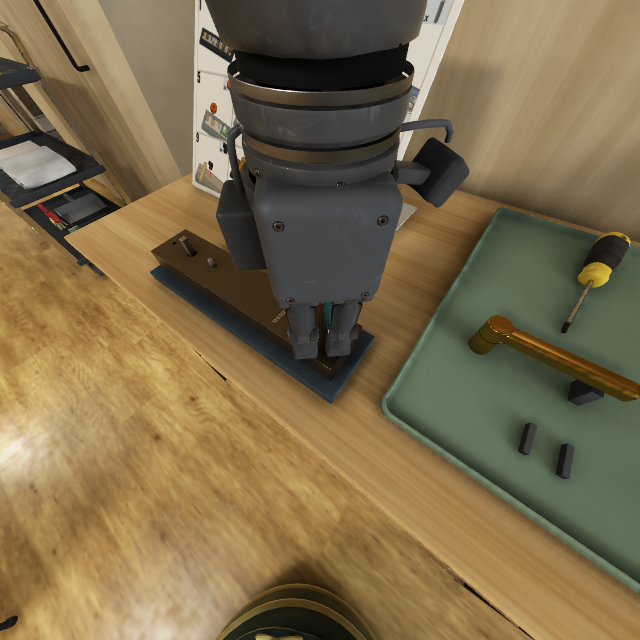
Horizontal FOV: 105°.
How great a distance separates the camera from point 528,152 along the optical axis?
39.9 cm

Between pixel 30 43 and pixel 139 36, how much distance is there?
0.476 meters

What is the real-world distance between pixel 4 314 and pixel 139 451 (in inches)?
50.19

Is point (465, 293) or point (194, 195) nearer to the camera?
point (465, 293)

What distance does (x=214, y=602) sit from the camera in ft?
2.384

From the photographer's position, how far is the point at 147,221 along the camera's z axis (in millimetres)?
456

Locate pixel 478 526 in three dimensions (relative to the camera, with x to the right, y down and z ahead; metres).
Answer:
(0.129, 0.168, 0.198)

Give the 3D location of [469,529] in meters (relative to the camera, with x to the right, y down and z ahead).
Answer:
(0.121, 0.170, 0.198)

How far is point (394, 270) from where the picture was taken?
0.363 m

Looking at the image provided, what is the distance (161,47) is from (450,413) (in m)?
2.163

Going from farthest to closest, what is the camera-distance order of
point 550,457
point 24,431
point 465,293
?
point 24,431, point 465,293, point 550,457

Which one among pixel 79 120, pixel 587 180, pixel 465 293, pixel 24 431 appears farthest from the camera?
pixel 79 120

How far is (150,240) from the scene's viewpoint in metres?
0.424

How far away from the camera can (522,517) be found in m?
0.201

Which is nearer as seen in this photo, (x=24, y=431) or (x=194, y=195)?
(x=194, y=195)

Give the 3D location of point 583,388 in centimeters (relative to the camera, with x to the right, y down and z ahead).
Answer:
(25.4, 6.6, 23.5)

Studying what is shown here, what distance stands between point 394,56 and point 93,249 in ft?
1.757

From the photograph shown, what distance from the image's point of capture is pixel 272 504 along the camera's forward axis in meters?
0.854

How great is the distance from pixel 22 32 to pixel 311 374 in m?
2.130

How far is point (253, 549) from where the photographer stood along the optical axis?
0.790 m

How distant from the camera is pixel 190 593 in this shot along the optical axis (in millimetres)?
739

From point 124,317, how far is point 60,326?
0.334 m

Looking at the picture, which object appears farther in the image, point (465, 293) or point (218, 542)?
point (218, 542)
